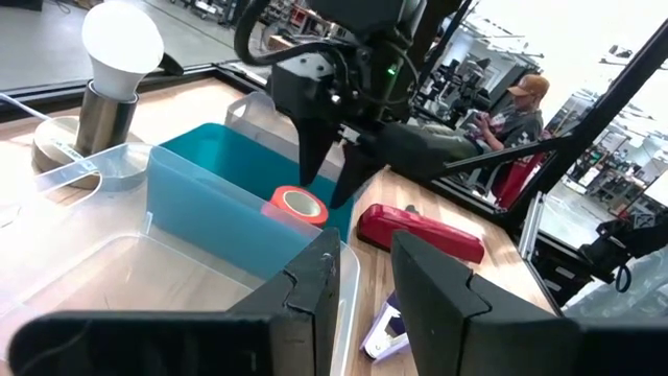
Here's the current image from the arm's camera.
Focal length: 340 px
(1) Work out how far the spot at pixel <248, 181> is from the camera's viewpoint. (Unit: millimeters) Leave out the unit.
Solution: 401
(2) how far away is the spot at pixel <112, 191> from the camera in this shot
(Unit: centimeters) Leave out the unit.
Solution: 30.3
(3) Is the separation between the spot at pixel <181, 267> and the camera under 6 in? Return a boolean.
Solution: False
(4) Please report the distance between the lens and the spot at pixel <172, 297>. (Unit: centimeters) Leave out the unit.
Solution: 26.3
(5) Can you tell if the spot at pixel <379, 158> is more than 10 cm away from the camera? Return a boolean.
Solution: True
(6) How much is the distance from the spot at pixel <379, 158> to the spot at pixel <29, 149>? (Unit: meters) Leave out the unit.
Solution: 0.330
